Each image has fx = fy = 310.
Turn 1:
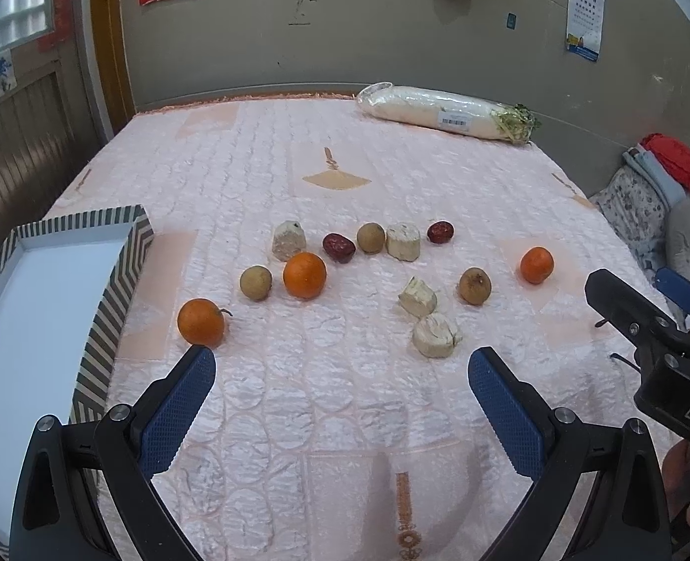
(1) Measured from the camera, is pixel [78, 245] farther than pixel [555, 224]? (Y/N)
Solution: N.
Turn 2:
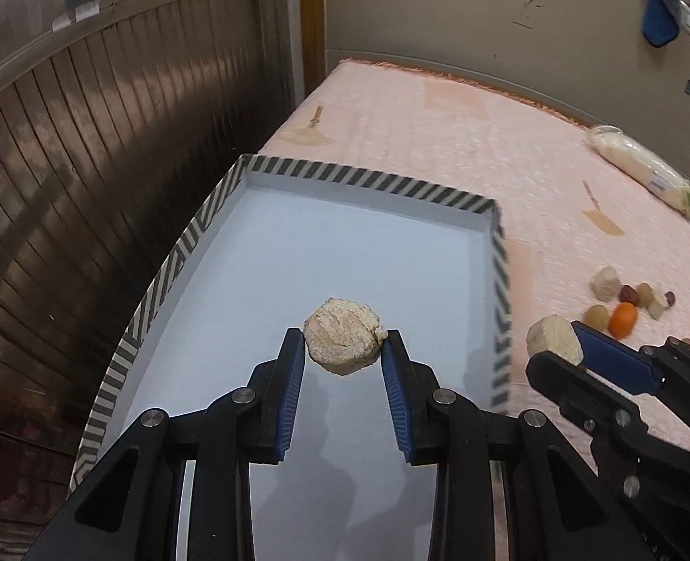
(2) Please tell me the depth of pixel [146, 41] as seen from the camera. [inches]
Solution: 8.3 inches.
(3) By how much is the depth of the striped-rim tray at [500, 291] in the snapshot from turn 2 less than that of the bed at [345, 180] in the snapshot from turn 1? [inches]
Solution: 5.9 inches.
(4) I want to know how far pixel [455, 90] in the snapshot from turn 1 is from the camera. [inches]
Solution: 27.1 inches.
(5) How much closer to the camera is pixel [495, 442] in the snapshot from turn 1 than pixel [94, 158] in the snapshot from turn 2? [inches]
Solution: 2.3 inches.
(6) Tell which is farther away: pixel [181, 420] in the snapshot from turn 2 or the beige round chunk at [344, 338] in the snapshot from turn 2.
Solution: The beige round chunk at [344, 338] in the snapshot from turn 2.
